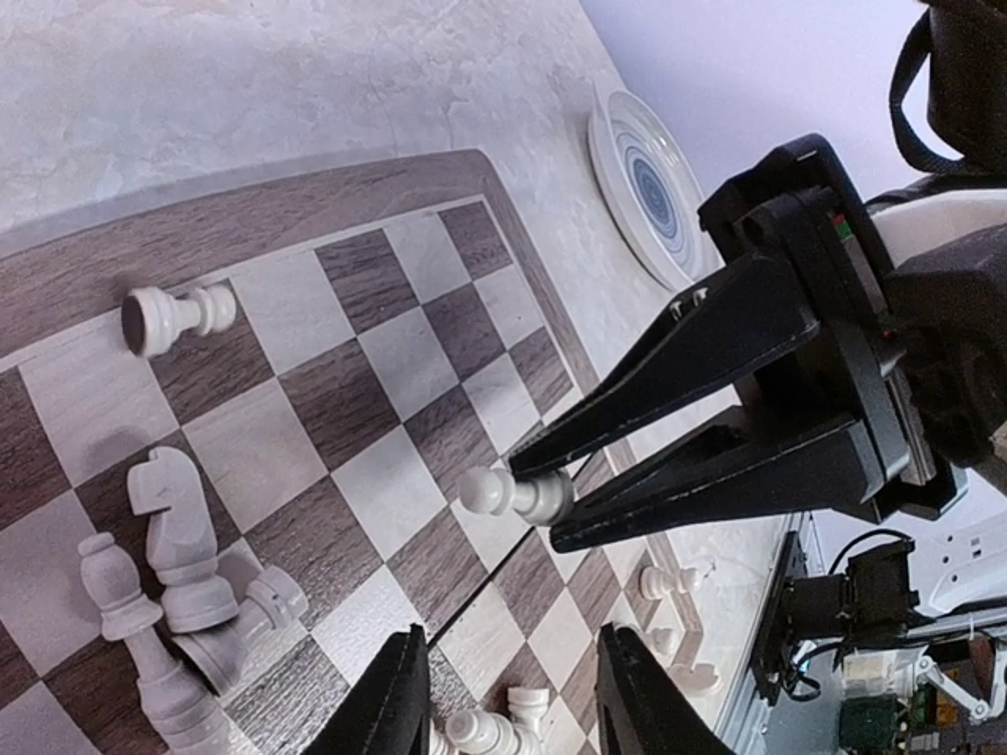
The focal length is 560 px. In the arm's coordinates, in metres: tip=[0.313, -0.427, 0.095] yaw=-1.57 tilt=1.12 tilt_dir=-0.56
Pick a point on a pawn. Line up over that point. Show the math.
Pawn: at (154, 318)
Where the gripper would land: (343, 636)
Offset right in the picture: about -0.065 m
Offset up in the picture: about 0.063 m
Picture right, in the arm's axes = (cos(yaw), sin(yaw)) = (cos(-1.57), sin(-1.57)) = (0.001, -1.000)
Picture up, in the arm's axes = (-sin(yaw), cos(yaw)) = (1.000, 0.001)
Move = offset right * picture right + offset up * picture up = -0.065 * (0.001, -1.000) + 0.063 * (1.000, 0.001) = (0.063, 0.065) m
Target = tip + move = (0.313, -0.427) + (0.063, 0.065) = (0.376, -0.362) m
Distance to move = sqrt(0.063^2 + 0.065^2) = 0.091 m
Lined up already (within 0.02 m)? 0.091 >= 0.02, so no
